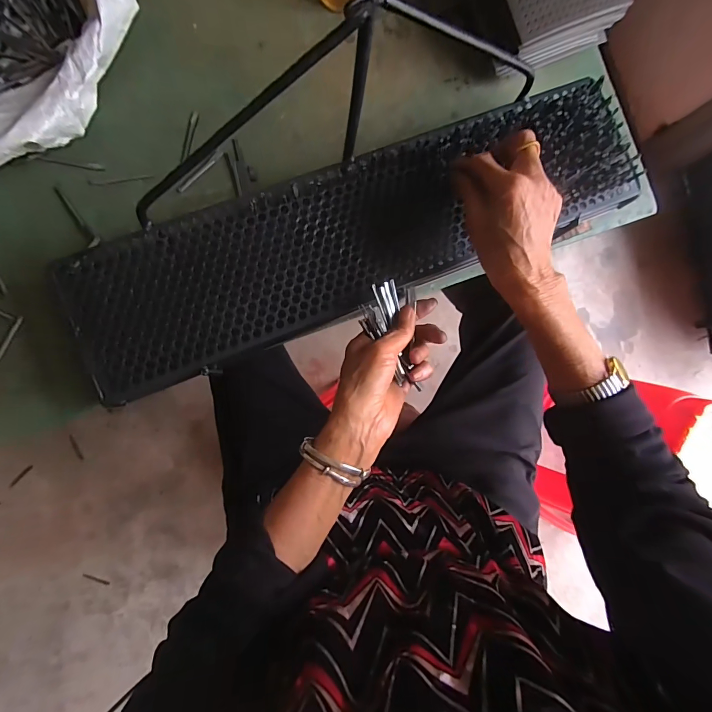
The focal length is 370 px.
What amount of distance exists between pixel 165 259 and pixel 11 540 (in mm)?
1024

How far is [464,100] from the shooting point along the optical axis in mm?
466

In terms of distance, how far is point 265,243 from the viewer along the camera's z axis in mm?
365

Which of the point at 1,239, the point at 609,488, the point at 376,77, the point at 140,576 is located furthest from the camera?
the point at 140,576

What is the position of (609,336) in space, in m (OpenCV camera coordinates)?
(0.797, -0.062, 1.159)

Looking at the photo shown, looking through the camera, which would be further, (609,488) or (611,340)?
(611,340)

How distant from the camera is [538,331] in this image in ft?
1.079

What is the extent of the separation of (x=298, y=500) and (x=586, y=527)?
27.4 cm

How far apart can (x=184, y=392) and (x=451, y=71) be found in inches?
33.61

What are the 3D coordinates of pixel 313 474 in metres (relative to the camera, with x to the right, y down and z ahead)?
(-0.033, 0.093, 0.290)

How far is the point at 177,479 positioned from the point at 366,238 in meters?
0.877

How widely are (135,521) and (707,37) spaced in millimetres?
1895

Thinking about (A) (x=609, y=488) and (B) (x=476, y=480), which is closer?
(A) (x=609, y=488)

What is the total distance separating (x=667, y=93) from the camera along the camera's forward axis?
3.440 feet

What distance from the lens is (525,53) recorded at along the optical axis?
1.386 feet

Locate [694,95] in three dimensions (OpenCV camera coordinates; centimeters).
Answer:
(91.0, -70.1, 99.1)

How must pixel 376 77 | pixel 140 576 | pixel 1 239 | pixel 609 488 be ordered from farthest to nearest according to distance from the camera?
1. pixel 140 576
2. pixel 376 77
3. pixel 1 239
4. pixel 609 488

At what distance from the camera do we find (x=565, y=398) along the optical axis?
0.343 meters

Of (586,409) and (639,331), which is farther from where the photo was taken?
(639,331)

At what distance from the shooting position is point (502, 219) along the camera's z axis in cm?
30.0

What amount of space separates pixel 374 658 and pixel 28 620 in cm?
116.5

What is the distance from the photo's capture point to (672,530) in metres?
0.273

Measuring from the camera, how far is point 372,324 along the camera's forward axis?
1.097 ft
